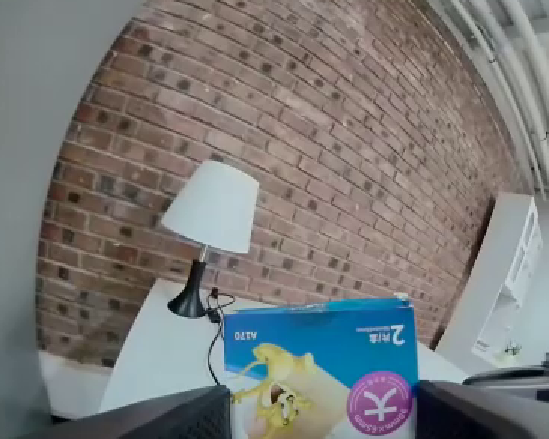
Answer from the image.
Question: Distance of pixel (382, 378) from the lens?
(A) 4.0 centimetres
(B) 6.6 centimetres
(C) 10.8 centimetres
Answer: B

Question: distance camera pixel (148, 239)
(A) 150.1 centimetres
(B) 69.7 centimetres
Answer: B

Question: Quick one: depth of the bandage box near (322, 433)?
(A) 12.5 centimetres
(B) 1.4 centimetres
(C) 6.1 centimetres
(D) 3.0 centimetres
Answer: C

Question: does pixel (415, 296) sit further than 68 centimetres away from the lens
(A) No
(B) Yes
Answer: B

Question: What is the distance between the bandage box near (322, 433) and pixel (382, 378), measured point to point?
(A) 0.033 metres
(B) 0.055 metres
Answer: A

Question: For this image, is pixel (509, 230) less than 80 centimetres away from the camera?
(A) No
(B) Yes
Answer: A

